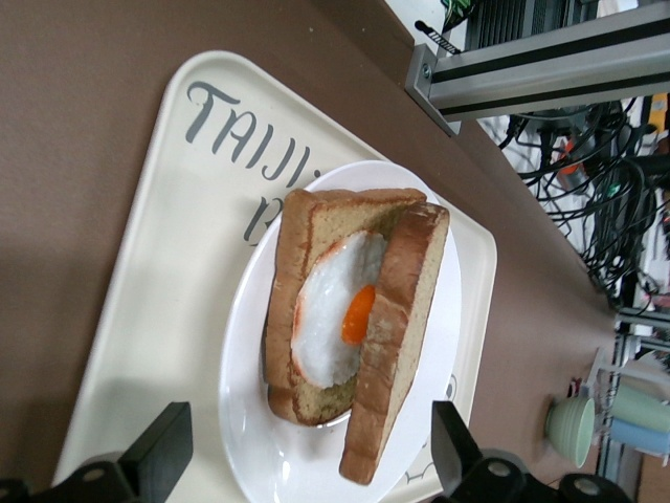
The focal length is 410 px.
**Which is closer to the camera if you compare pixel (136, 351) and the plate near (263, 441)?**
Pixel (136, 351), by the look of it.

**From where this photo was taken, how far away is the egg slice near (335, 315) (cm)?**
Close to 20.5 cm.

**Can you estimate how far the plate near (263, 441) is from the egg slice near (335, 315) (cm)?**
Around 8.1 cm.

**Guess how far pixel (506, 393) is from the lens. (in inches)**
21.6 in from the camera.

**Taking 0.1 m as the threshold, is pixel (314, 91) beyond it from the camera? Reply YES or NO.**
YES

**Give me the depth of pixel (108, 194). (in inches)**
I'd estimate 6.6 in.

